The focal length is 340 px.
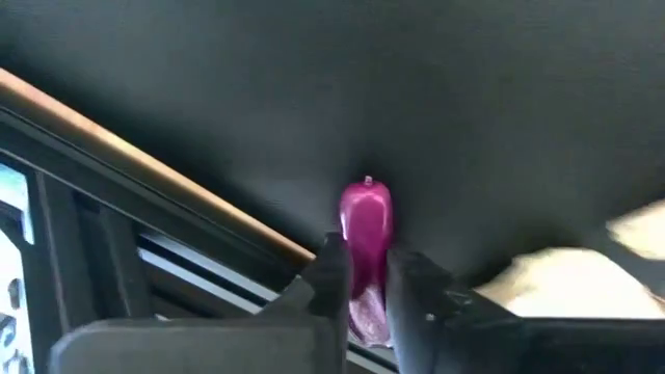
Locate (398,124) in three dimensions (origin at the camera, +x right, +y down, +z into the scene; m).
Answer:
(0.019, -0.020, 0.100)

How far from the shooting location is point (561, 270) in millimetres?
109

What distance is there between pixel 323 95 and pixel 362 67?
1.4 centimetres

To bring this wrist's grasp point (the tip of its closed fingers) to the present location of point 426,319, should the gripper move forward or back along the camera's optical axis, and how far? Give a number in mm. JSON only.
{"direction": "back", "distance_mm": 46}

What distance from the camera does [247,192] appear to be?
12.4cm

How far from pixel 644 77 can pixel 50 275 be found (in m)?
0.163

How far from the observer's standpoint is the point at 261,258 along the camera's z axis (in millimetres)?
131

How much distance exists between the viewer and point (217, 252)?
12.2 centimetres

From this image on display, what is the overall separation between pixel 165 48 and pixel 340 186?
66mm

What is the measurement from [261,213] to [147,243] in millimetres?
41

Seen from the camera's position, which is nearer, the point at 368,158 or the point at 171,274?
the point at 368,158

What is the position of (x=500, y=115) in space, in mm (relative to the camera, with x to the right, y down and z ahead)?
(47, -21, 95)

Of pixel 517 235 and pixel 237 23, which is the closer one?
pixel 237 23

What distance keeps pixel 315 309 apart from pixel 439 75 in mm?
67

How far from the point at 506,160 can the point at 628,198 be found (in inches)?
1.62

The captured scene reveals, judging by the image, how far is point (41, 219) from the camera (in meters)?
0.098

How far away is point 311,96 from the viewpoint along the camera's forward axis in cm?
9.8

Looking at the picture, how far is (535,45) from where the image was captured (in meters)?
0.083

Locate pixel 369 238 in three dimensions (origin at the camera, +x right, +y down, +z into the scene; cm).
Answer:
(1.0, 1.4, 10.1)

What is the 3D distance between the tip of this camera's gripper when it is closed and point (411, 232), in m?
0.023

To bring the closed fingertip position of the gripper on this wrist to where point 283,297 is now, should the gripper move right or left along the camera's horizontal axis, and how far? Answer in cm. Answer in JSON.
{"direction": "left", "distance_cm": 2.0}

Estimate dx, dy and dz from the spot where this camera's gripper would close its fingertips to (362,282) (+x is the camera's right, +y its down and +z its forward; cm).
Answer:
(-0.2, 0.9, -0.5)

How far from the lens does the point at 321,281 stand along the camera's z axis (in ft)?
0.238

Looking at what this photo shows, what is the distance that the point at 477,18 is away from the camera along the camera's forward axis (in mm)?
80

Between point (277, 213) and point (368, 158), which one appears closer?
point (368, 158)
